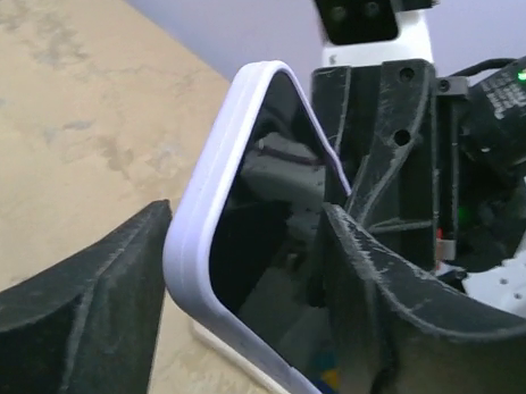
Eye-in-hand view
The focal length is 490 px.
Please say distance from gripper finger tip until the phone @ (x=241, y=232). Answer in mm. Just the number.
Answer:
27
